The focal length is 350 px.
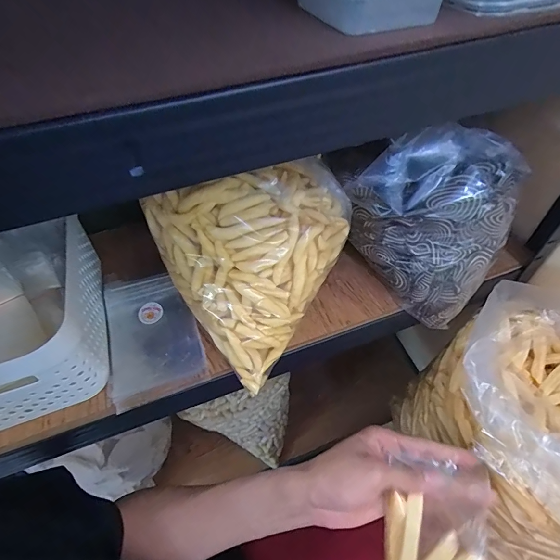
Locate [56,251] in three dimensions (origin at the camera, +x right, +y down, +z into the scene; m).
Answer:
(-0.241, -0.030, 0.380)

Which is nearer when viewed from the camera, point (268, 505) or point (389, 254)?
point (268, 505)

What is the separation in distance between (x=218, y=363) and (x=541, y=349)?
1.400ft

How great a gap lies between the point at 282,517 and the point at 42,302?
327 mm

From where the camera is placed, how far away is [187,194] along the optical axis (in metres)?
0.328

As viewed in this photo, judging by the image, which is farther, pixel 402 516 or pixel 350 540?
pixel 350 540

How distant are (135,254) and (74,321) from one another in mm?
376

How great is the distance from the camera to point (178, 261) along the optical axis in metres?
0.365

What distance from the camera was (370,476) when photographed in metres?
0.302

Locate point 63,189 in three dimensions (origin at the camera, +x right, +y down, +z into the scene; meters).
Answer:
(-0.110, -0.046, 0.179)

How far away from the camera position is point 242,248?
334 millimetres

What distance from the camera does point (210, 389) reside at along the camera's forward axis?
0.407 m

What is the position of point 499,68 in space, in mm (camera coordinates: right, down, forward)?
(220, -213, 354)

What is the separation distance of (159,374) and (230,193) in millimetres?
211

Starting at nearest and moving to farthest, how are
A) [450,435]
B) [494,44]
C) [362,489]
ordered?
[362,489] → [494,44] → [450,435]

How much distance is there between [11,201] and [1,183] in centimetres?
1.1

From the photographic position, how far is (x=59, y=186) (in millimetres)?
178

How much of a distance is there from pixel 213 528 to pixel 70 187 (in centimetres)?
34.3

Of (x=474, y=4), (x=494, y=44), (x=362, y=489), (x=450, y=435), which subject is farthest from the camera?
(x=450, y=435)

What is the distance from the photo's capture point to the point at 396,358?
90.6 centimetres

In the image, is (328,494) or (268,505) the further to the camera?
(268,505)

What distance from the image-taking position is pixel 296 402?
2.795 feet

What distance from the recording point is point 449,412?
0.440m
